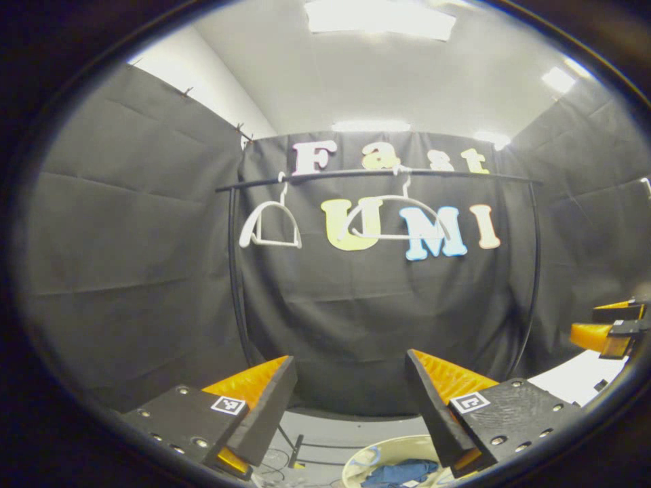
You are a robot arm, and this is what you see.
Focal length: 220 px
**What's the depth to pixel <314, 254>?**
The depth of pixel <314, 254> is 109.2 centimetres.

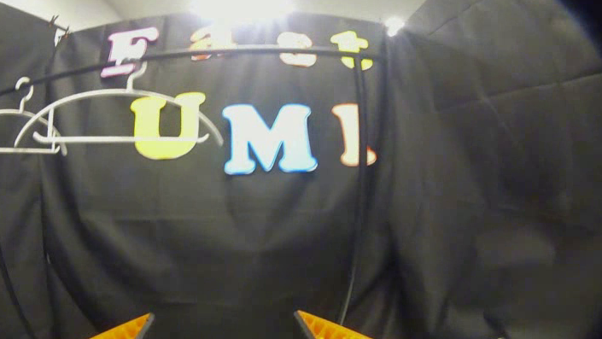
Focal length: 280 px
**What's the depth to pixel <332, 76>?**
The depth of pixel <332, 76> is 126.9 centimetres.

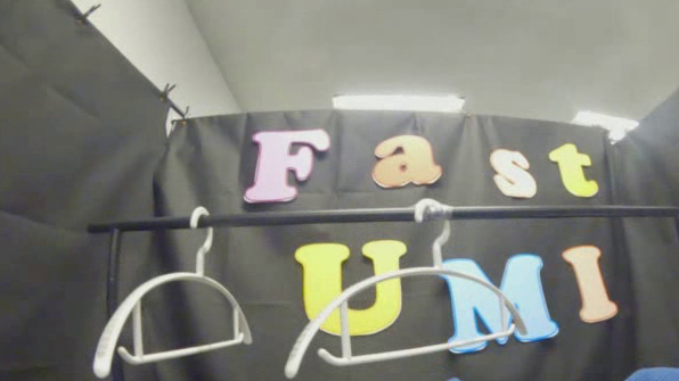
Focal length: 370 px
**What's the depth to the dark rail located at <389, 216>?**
The depth of the dark rail located at <389, 216> is 44.3 centimetres.

